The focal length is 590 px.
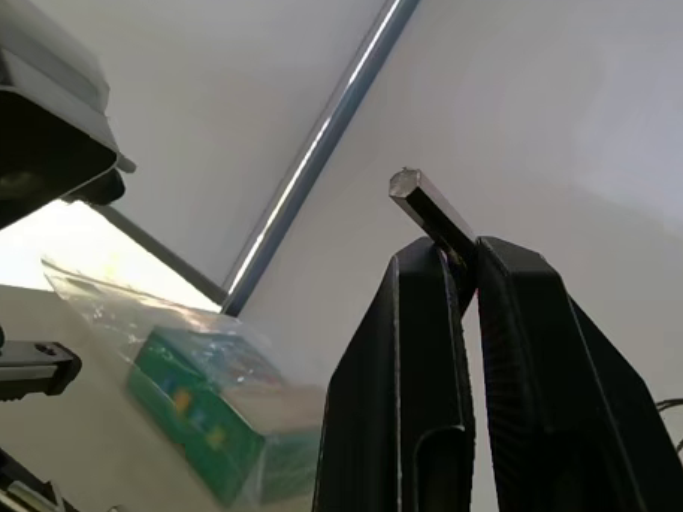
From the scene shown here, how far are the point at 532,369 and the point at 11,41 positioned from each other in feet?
0.387

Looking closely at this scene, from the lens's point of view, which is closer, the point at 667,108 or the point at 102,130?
the point at 102,130

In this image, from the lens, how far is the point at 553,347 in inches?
2.76

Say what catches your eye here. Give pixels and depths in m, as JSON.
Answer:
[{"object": "loose hex key", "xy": [429, 209], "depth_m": 0.093}]

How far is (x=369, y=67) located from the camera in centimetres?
86.6

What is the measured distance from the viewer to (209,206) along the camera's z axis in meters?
0.934

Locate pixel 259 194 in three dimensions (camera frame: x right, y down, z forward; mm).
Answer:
(-124, -94, 903)

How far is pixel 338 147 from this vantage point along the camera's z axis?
88.2 cm

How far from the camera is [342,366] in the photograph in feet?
0.248

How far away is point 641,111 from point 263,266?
0.567 meters

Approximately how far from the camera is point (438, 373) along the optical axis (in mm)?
66

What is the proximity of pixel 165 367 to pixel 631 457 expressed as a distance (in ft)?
1.680

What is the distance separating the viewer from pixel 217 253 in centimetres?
92.6

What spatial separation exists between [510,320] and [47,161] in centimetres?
10.6

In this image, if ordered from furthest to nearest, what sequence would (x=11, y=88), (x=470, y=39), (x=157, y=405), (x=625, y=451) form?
(x=470, y=39) → (x=157, y=405) → (x=11, y=88) → (x=625, y=451)

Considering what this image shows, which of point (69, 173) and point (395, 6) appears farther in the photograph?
point (395, 6)

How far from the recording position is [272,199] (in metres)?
0.900

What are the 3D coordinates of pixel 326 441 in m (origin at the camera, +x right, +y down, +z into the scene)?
(-0.002, 0.021, 0.067)
